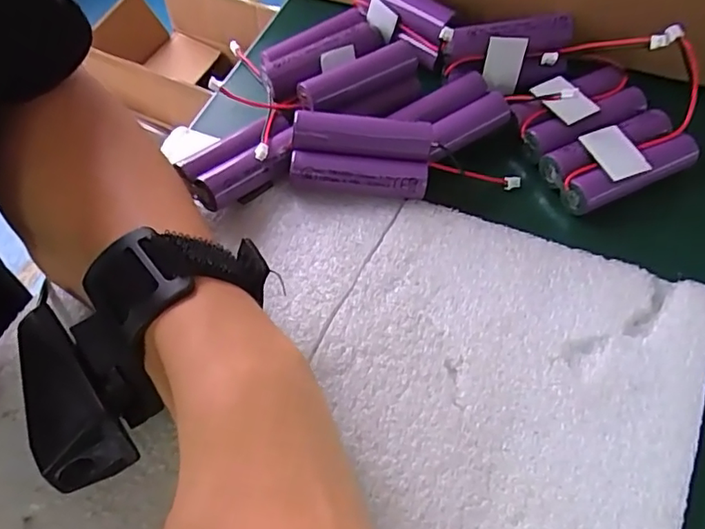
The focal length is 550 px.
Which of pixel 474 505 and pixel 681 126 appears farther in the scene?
pixel 681 126

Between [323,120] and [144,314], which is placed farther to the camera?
[323,120]

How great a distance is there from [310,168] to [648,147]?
0.543 ft

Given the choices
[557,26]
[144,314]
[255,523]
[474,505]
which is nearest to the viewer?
[255,523]

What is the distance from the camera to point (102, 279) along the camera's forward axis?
185 mm

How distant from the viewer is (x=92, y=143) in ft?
0.742

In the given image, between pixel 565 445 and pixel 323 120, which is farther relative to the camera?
pixel 323 120

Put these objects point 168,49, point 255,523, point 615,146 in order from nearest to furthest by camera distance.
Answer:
point 255,523 → point 615,146 → point 168,49

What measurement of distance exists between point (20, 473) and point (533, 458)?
0.198 meters

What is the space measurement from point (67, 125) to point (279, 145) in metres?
0.098

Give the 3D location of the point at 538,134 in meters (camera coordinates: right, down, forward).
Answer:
(0.094, -0.067, 0.295)

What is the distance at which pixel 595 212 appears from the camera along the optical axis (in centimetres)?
28.1

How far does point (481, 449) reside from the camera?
0.215 meters

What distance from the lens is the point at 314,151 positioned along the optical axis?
0.269 metres

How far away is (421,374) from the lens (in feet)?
0.755

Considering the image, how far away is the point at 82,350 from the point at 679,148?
0.290m

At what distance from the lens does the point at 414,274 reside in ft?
0.833

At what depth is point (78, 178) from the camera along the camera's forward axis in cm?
21.8

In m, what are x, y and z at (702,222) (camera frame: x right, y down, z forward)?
(0.176, -0.021, 0.296)

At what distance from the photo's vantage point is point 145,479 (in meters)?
0.207

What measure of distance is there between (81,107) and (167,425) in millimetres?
143

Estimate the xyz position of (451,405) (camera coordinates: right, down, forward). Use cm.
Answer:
(3.9, 5.7, 22.4)

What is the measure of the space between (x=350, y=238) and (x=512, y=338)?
0.085 meters
